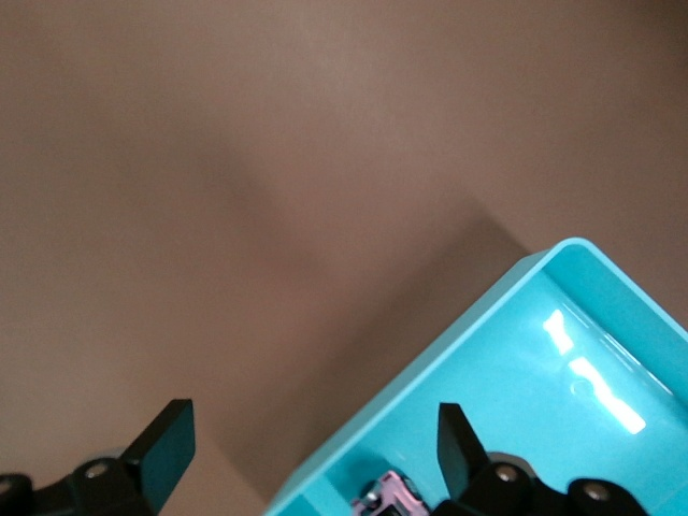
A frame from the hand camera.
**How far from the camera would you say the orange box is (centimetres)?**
No orange box in this image

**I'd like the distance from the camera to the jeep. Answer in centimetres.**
33.2 cm

